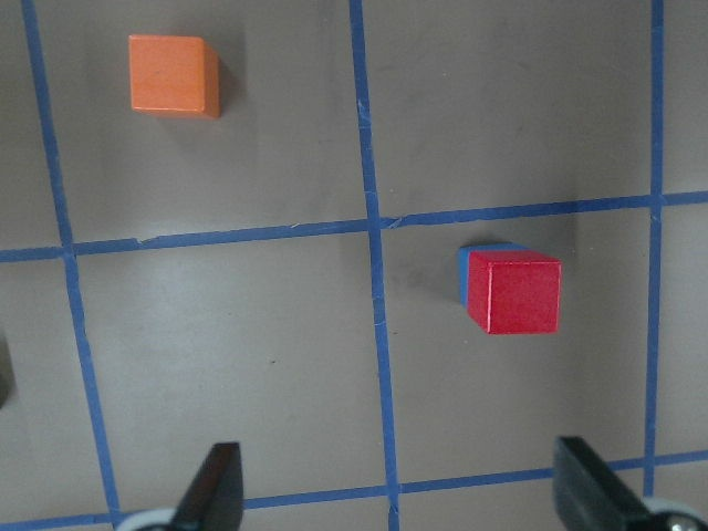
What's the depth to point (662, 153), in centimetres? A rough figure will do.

42 cm.

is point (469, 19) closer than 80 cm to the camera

Yes.

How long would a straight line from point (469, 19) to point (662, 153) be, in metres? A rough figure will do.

0.19 m.

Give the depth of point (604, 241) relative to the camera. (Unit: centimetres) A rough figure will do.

43 cm.

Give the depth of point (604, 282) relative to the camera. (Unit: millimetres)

436 mm.

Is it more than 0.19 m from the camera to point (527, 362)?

Yes.

